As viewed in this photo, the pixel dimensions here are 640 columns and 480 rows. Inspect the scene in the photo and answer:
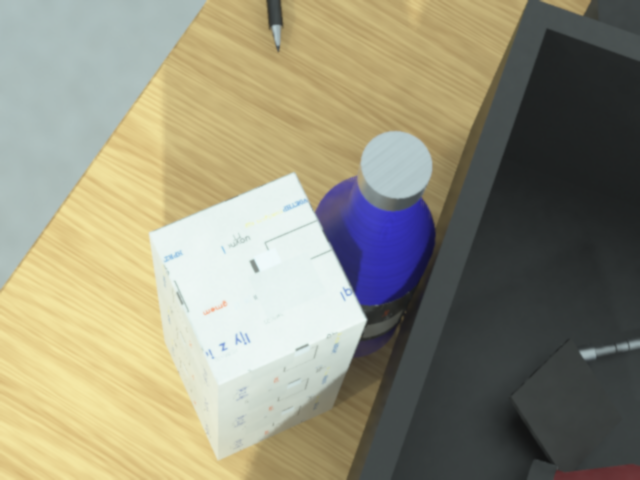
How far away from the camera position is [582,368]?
2.648 ft

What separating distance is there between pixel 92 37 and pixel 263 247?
124.2 centimetres

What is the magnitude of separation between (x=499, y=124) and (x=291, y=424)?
21.6 cm

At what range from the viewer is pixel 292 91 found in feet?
2.85

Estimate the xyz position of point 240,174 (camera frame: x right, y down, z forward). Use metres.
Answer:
(-0.046, -0.038, 0.849)

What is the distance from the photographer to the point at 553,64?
2.404 feet

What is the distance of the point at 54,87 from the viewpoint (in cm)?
178.9

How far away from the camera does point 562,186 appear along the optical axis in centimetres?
85.7

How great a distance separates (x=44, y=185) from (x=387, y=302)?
3.626 ft

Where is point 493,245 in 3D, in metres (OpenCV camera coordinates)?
(0.101, 0.003, 0.843)

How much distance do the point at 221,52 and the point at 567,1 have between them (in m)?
0.22

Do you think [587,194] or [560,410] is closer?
[560,410]

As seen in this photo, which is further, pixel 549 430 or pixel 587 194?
pixel 587 194

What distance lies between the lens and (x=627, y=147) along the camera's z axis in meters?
0.79

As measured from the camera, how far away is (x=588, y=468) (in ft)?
2.65

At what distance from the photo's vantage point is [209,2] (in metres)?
0.88
